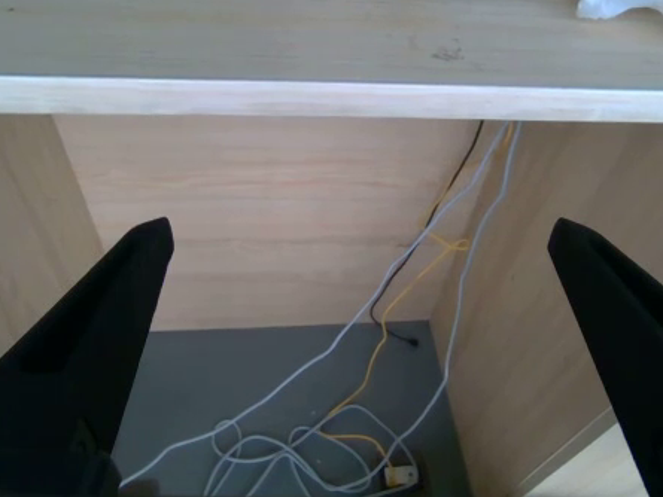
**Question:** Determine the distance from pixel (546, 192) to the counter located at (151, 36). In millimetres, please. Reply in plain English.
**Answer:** Looks like 664 mm.

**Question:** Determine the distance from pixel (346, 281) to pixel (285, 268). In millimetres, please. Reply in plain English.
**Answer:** Looks like 148 mm.

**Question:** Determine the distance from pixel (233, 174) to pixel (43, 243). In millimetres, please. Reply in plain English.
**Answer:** Looks like 320 mm.

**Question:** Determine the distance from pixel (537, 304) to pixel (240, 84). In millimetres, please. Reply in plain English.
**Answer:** Looks like 702 mm.

